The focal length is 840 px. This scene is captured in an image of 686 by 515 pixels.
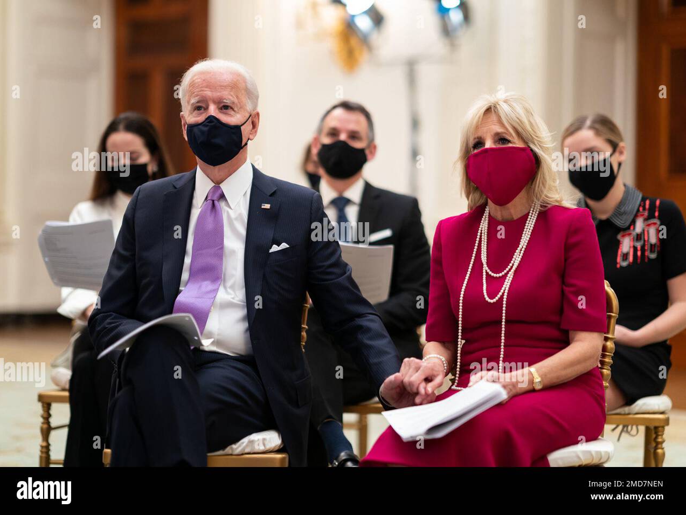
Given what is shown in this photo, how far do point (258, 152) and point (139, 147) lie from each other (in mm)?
3985

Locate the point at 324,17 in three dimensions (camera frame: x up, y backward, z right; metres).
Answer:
(2.14, -7.53, -0.17)

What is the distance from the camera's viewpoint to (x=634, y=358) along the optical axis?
312 centimetres

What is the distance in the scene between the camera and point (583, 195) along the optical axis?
3500 millimetres

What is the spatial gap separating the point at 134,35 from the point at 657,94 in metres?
5.81

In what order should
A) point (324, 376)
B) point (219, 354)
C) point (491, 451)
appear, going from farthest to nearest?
point (324, 376), point (219, 354), point (491, 451)

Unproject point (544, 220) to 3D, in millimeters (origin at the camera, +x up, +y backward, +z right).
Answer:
(104, -2356, 561)

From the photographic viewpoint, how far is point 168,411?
2.04 meters

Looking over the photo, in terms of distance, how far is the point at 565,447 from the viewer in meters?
2.20

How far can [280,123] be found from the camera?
7.63 meters

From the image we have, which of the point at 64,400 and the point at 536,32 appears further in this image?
the point at 536,32

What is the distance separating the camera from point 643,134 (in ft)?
22.1

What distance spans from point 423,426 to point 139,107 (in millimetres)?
8307

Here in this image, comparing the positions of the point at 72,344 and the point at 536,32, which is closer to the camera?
the point at 72,344

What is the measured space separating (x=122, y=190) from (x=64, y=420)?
92.9 inches

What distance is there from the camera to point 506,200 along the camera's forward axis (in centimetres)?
234

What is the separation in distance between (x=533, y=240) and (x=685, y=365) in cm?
485

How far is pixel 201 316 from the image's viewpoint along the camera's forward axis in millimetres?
2348

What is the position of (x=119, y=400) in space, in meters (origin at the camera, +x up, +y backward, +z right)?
(-0.36, -2.11, -0.56)

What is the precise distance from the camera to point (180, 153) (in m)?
9.30

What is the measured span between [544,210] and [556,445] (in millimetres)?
654

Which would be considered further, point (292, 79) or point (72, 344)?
point (292, 79)

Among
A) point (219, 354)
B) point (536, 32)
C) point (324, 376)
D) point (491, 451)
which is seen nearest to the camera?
point (491, 451)
